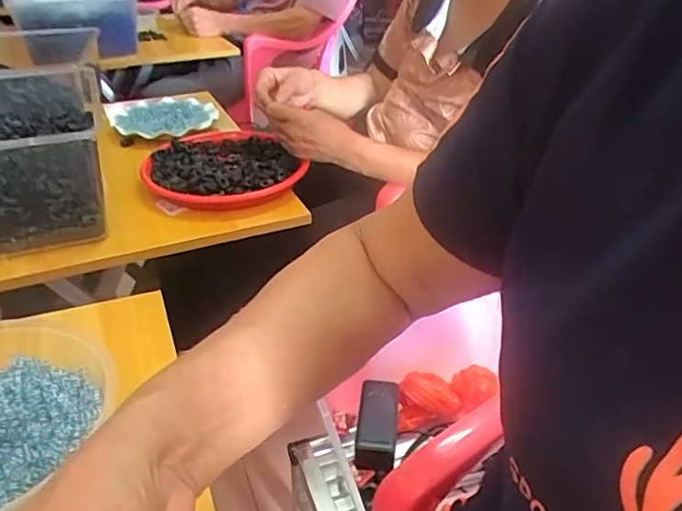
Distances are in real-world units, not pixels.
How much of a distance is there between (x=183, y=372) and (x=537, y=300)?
170 mm

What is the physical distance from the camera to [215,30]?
169.3cm

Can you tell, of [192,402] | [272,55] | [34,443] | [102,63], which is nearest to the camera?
[192,402]

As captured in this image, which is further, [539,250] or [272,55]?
[272,55]

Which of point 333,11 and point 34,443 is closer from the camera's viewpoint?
point 34,443

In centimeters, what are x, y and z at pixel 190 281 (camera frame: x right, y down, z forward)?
(-23.3, 4.1, 86.9)

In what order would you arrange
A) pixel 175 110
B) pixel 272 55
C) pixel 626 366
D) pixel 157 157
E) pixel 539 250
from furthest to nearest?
pixel 272 55
pixel 175 110
pixel 157 157
pixel 539 250
pixel 626 366

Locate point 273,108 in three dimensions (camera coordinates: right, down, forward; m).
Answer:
(-0.094, -0.204, 0.783)

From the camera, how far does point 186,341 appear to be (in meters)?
0.951

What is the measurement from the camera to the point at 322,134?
785 mm

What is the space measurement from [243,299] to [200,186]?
0.869 ft

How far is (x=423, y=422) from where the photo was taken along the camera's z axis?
2.641ft

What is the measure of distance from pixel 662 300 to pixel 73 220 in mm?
682

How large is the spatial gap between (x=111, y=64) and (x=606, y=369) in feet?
5.153

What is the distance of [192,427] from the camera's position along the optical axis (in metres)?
0.260

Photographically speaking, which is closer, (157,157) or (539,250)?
(539,250)

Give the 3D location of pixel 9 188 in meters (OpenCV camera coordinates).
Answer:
(-0.433, -0.087, 0.734)

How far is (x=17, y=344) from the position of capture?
0.448 meters

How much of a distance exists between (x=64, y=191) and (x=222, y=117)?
35.7cm

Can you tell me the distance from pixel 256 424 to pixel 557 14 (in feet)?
0.804

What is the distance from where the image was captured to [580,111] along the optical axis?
0.230 meters

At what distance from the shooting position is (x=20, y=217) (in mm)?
716

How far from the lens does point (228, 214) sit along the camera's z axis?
0.755 m
